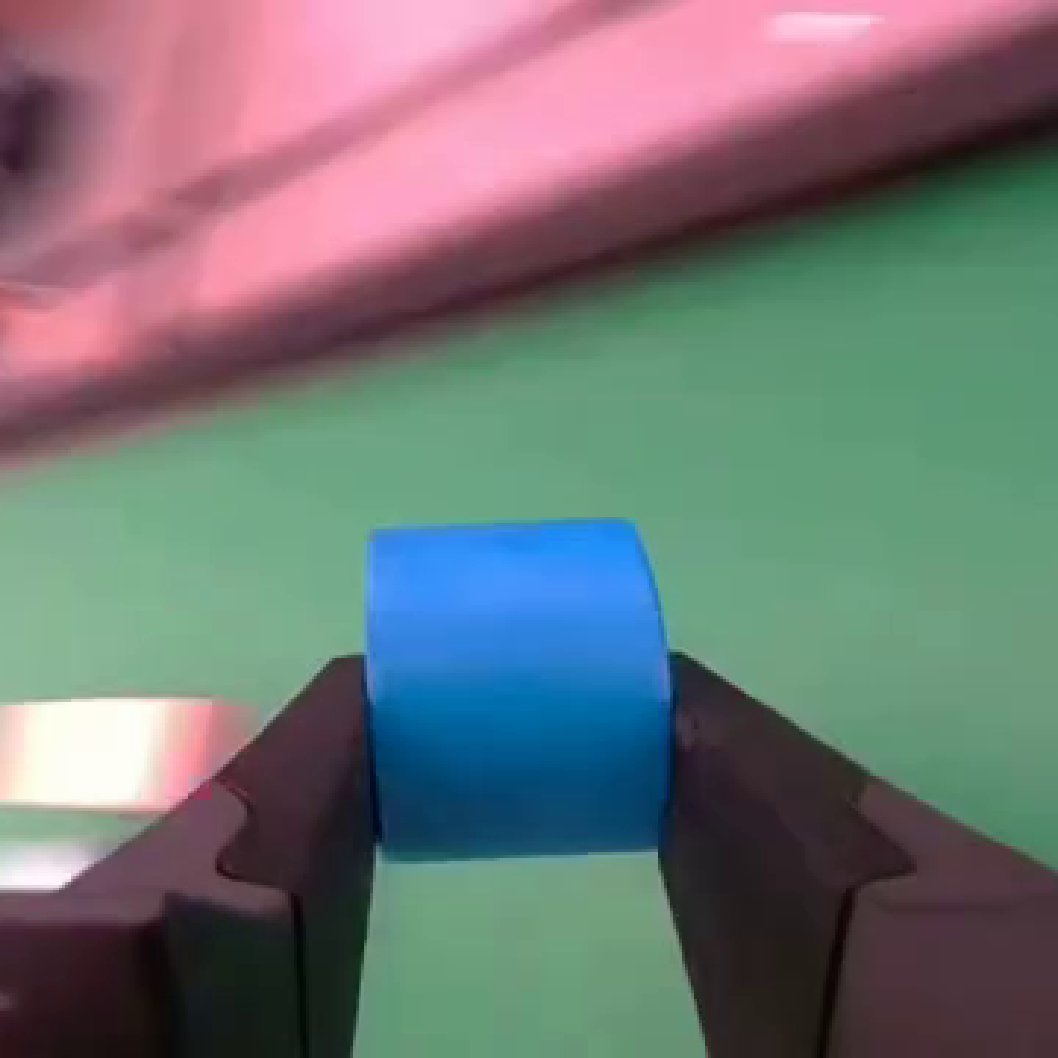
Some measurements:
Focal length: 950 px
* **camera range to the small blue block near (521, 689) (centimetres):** 9.3
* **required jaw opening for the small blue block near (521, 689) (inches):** 1.2
